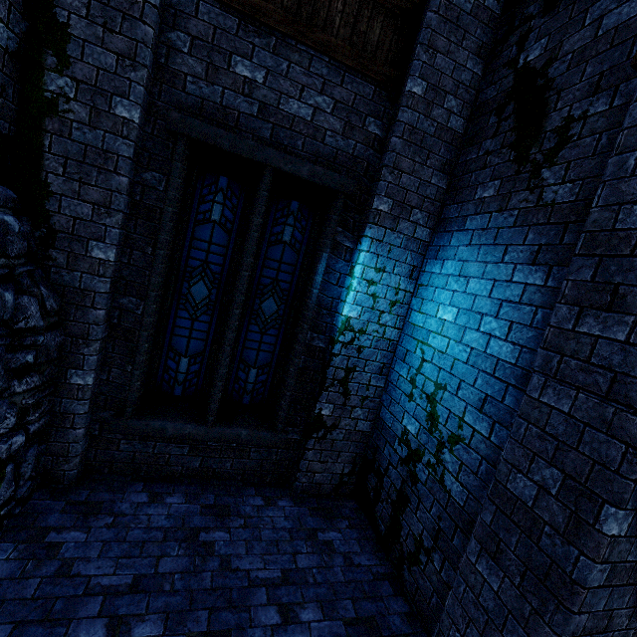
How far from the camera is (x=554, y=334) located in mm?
2449

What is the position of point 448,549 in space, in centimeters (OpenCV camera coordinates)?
(134, 239, 329)

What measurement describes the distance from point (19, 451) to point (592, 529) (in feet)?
16.4

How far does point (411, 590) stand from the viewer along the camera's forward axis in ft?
11.9

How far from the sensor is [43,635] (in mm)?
2529

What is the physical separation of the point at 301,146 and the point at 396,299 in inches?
94.6

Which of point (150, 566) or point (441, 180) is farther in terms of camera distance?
point (441, 180)

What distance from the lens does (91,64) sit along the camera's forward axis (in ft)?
10.3

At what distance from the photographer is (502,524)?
2.51m

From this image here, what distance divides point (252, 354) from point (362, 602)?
3258 millimetres

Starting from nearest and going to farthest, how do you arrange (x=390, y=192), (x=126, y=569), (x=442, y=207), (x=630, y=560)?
(x=630, y=560) → (x=126, y=569) → (x=390, y=192) → (x=442, y=207)

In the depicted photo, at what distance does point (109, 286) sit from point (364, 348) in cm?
331

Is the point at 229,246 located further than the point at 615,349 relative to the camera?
Yes

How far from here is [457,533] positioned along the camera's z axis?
323 cm

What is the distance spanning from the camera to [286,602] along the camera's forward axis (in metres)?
3.27

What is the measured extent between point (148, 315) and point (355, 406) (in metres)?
3.10

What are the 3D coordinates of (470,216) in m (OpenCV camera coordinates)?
(1.92, -1.29, 4.03)

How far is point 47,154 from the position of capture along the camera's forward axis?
10.5 ft

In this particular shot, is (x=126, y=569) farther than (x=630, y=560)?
Yes

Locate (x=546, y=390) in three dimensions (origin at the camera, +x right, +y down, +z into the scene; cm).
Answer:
(173, 55, 241)

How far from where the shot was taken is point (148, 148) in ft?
12.0

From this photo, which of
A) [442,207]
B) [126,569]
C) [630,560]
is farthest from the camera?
[442,207]

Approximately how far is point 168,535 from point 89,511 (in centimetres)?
98
